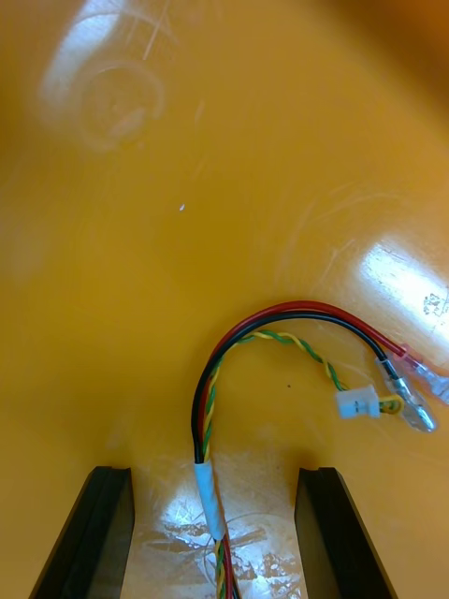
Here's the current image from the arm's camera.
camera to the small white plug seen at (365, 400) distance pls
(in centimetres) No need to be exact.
10
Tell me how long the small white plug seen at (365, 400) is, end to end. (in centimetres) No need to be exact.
1
